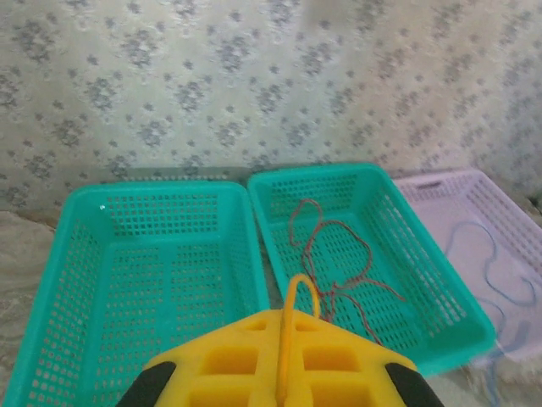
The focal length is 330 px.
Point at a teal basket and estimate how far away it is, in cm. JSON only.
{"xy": [155, 263], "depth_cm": 53.5}
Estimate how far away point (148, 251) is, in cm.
54.8
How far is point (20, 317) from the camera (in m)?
0.45
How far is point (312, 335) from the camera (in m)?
0.07
